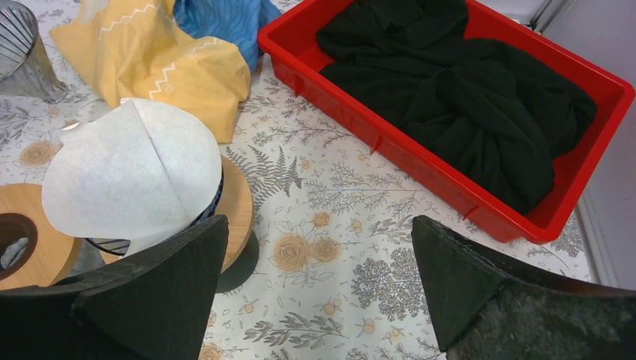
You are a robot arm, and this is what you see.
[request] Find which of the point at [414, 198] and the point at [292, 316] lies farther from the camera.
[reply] the point at [414, 198]
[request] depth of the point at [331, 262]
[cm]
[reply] 38.6 cm
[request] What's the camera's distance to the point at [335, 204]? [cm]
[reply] 41.9 cm
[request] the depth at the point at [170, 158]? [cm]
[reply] 19.5 cm
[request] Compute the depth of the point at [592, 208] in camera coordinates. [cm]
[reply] 46.4 cm
